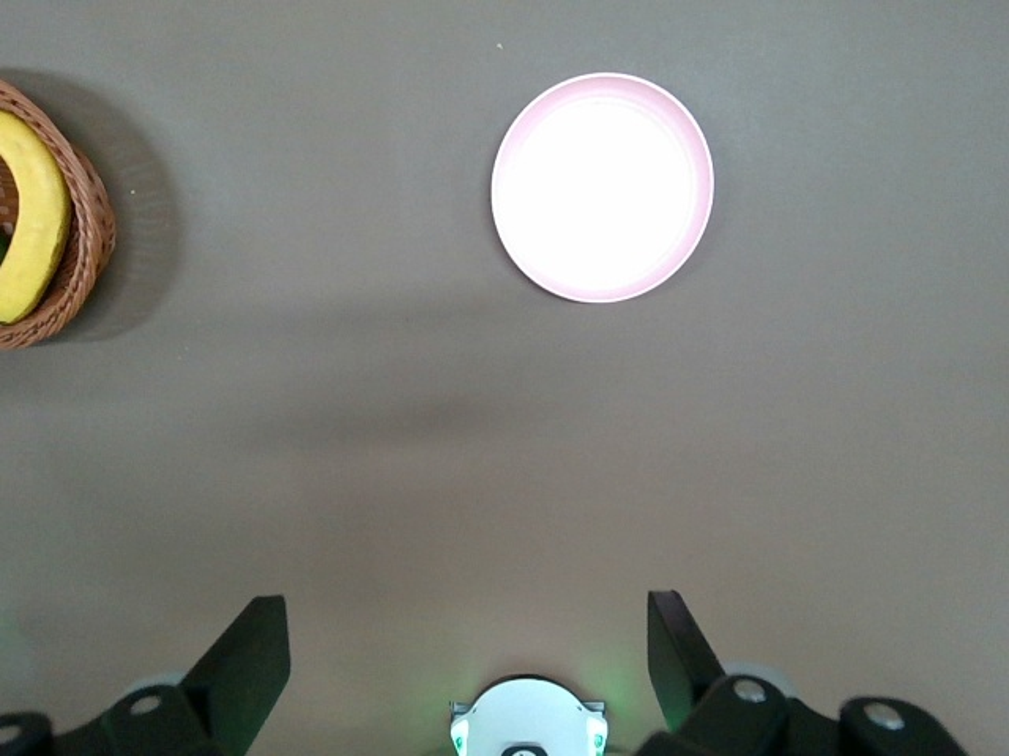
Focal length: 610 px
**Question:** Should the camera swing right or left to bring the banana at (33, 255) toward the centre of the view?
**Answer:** Left.

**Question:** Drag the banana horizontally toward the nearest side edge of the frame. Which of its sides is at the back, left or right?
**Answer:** Right.

